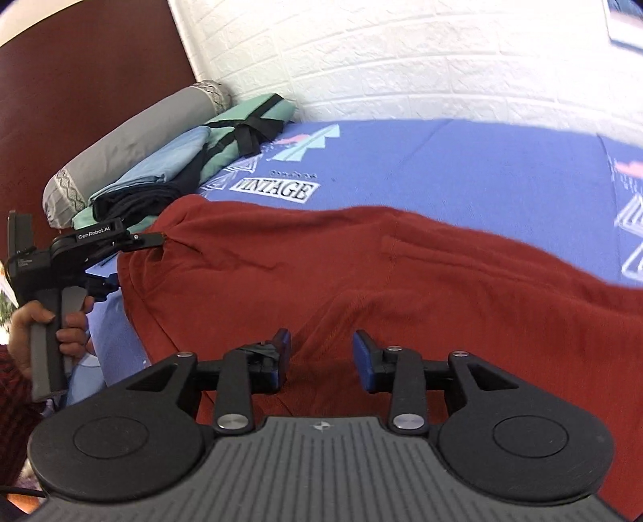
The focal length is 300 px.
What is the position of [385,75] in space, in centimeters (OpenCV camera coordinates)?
(11.4, -35.3, 48.5)

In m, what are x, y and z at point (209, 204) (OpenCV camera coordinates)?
(-0.135, -0.066, 0.329)

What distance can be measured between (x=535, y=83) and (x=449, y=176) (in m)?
0.28

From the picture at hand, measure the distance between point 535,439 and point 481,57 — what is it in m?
0.52

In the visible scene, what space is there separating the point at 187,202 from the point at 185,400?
12.84 inches

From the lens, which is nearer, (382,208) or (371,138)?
(382,208)

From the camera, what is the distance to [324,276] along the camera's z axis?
212mm

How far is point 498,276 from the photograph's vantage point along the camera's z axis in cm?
15.7

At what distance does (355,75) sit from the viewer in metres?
0.52

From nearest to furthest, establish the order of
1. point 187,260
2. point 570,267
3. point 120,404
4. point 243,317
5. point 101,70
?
1. point 120,404
2. point 570,267
3. point 243,317
4. point 187,260
5. point 101,70

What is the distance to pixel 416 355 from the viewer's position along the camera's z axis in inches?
3.52

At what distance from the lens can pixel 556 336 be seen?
119mm

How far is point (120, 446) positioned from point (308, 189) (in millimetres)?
331

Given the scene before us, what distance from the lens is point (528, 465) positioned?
0.117ft

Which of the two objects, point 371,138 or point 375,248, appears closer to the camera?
point 375,248

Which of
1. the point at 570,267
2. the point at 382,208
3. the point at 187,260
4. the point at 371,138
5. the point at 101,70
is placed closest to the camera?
the point at 570,267

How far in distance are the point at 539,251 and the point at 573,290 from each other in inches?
1.43

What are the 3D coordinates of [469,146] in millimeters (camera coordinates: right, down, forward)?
(180, -142, 324)

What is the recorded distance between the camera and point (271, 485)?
39mm

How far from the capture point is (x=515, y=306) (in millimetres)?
141

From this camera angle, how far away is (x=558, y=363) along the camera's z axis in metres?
0.11

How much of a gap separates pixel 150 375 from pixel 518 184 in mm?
307

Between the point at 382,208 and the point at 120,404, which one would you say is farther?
the point at 382,208
